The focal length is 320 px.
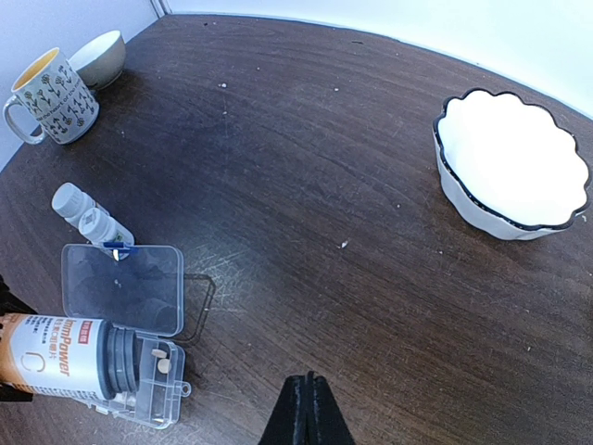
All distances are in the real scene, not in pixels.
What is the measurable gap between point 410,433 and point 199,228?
223mm

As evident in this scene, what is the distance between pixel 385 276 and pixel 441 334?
0.057 meters

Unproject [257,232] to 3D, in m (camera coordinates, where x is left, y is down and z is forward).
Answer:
(0.035, 0.009, 0.247)

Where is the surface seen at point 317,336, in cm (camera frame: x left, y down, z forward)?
(-1.1, 7.7, 20.1)

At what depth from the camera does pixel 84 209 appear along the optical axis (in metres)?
0.240

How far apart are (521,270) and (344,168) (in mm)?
168

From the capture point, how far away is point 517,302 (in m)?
0.186

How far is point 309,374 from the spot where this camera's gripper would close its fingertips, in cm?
10.7

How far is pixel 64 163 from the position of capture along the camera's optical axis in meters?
0.343

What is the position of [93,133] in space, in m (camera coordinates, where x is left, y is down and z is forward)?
(0.289, -0.120, 0.360)

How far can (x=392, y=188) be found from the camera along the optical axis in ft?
0.811

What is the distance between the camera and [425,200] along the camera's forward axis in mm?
237

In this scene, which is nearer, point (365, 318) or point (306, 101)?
point (365, 318)

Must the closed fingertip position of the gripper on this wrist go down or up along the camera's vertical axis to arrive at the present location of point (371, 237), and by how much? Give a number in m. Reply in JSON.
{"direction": "up", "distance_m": 0.042}

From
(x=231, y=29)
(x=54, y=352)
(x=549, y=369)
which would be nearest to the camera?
(x=54, y=352)

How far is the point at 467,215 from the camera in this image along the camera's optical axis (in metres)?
0.207

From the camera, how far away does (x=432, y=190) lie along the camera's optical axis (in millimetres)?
241

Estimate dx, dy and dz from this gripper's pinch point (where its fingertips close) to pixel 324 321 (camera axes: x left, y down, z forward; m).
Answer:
(-0.014, 0.014, 0.113)

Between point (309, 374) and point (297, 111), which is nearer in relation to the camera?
point (309, 374)

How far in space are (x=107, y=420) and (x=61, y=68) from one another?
1.318 feet

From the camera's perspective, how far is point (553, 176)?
0.689 ft

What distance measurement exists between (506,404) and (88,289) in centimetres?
34.8

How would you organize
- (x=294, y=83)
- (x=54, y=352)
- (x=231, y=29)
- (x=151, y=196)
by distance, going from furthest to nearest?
1. (x=231, y=29)
2. (x=294, y=83)
3. (x=151, y=196)
4. (x=54, y=352)

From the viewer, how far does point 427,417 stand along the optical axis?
0.163 meters

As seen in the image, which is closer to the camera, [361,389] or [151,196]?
[361,389]

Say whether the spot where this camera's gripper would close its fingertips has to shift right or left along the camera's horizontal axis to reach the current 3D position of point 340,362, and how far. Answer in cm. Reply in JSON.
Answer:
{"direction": "right", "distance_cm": 2.4}

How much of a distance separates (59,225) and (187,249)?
19.0cm
